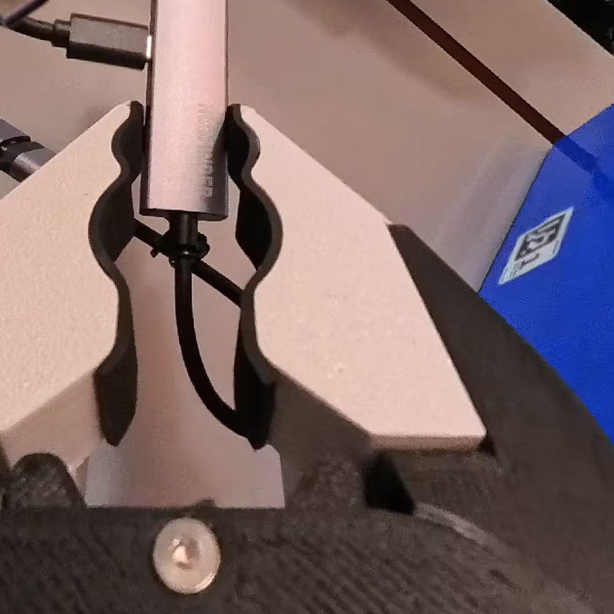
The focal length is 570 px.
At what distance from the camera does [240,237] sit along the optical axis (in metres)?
0.11

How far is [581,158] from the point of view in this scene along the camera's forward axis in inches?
12.40

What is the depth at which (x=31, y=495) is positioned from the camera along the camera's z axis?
0.06 meters

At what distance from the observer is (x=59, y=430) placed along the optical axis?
0.07 metres

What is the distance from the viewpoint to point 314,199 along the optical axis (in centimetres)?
10.0

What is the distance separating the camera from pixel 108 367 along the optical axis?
0.234 feet
